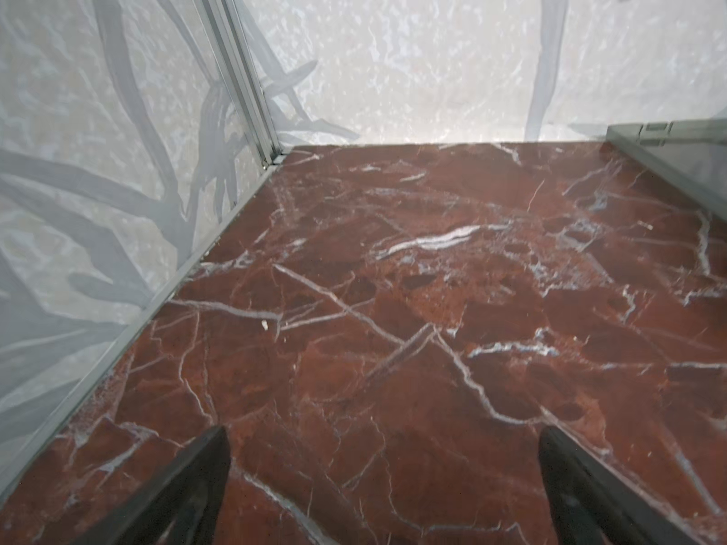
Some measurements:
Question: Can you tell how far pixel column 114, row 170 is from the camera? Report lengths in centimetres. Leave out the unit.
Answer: 31.2

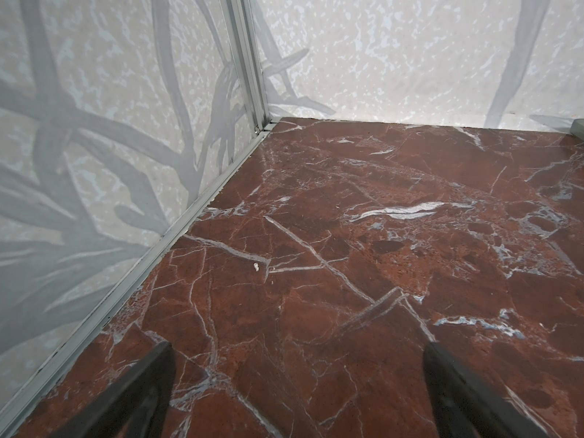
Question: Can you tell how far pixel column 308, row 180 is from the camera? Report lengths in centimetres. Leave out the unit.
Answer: 31.1

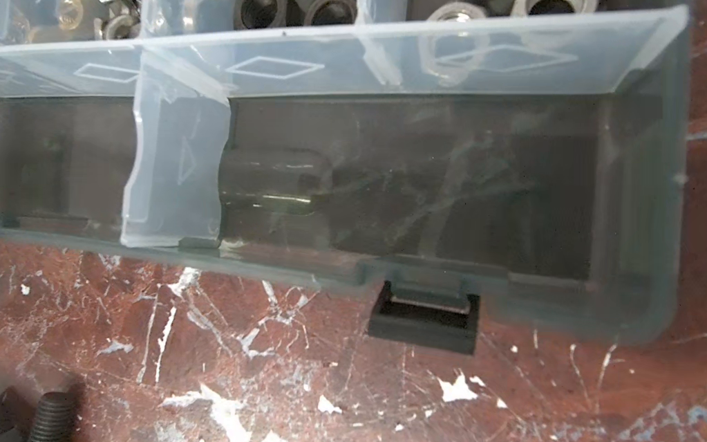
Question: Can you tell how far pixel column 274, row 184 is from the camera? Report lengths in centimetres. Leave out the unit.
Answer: 19.1

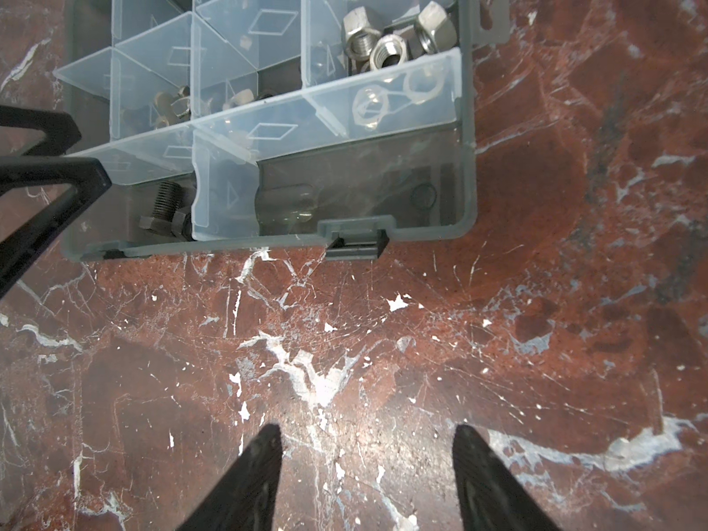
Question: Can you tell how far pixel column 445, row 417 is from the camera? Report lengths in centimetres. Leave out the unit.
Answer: 17.2

